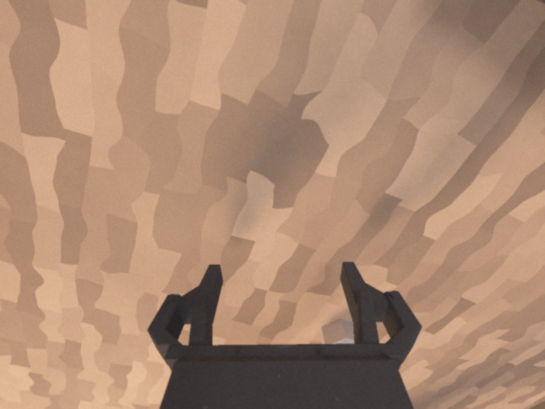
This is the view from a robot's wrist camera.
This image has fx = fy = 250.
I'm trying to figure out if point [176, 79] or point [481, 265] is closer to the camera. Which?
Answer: point [176, 79]
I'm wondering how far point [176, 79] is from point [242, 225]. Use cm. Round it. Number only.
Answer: 9
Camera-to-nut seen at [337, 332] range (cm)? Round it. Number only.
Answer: 20
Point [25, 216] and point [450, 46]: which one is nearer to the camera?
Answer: point [450, 46]
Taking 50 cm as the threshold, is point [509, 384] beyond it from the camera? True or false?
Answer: False
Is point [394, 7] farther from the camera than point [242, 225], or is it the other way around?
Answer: point [242, 225]
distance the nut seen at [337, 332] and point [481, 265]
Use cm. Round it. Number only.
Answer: 12
